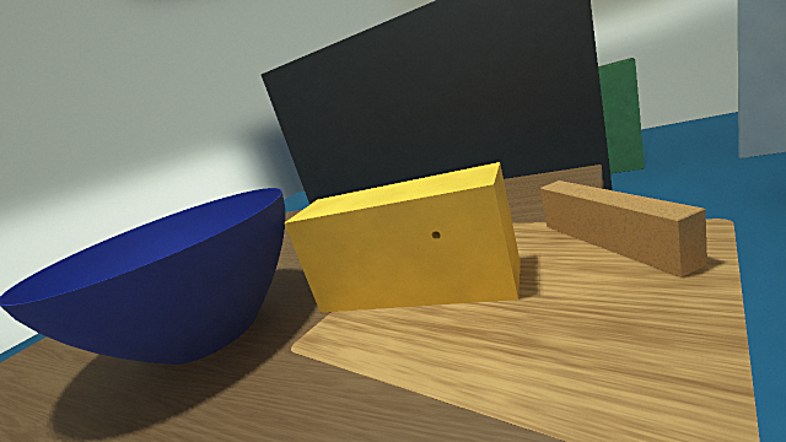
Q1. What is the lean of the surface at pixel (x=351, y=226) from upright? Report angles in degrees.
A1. 0

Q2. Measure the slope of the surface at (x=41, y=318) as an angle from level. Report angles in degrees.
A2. 76

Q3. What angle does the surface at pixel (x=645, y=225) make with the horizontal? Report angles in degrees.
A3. 90

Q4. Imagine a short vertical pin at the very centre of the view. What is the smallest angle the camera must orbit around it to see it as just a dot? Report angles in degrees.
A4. 72

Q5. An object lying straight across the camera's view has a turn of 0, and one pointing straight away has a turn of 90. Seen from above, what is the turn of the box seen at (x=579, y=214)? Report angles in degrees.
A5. 74

